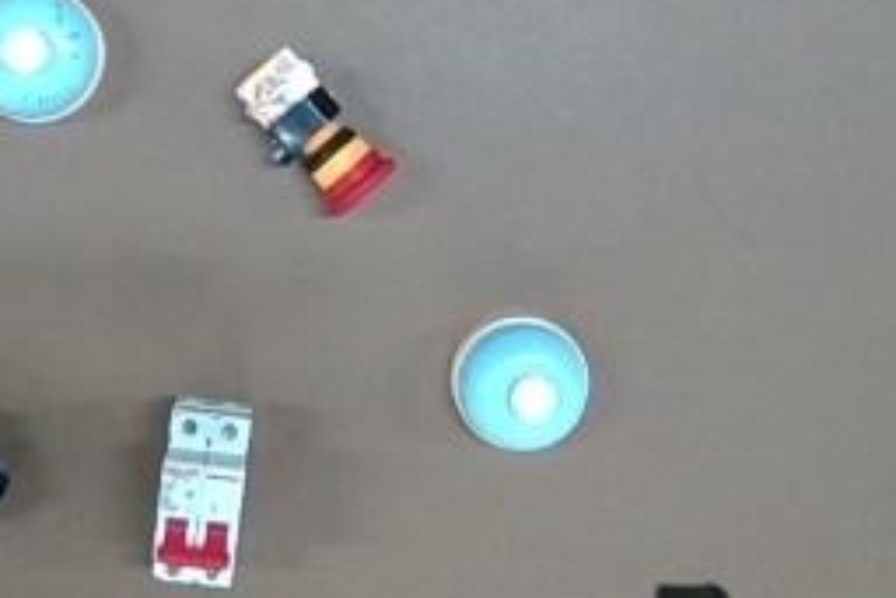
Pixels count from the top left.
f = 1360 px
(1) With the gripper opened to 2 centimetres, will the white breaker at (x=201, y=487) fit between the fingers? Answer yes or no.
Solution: No
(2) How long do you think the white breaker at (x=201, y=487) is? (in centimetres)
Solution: 8.1
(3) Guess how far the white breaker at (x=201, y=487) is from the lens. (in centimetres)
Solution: 58.5
